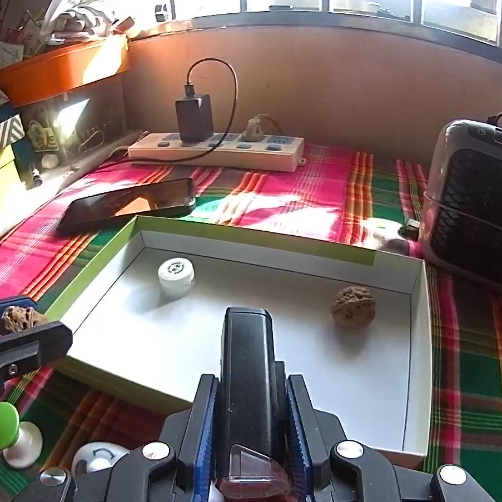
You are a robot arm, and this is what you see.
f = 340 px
<question>To get to the power strip in this view, which way must the white cap at (177, 273) slide, left or right?</question>
<answer>right</answer>
<question>To get the white cap at (177, 273) over to the power strip, would it have to move closer to the camera or farther from the camera?</question>
<answer>farther</answer>
<question>With an aperture of 0.4 inches, is the gripper wide enough for the white cap at (177, 273)? Return a boolean.</question>
<answer>False</answer>
<question>Should the white cap at (177, 273) go down or up in the frame in order to reach the power strip?</question>
<answer>up</answer>
